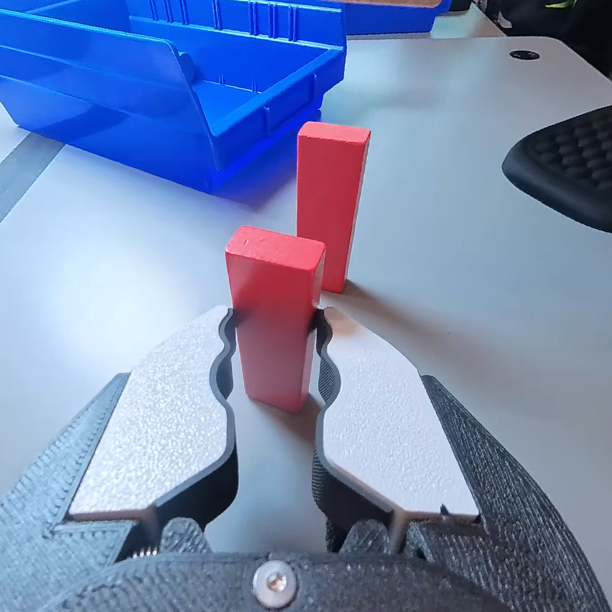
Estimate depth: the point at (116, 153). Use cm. I'd say 32.0 cm.
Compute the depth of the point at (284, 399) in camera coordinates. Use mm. Approximately 164 mm.
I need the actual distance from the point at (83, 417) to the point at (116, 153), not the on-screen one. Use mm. My estimate is 315 mm.
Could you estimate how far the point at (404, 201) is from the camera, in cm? The camera is 29.4 cm from the point at (404, 201).
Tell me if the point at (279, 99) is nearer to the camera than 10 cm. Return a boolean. False
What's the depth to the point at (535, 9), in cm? 73.4 cm from the camera.
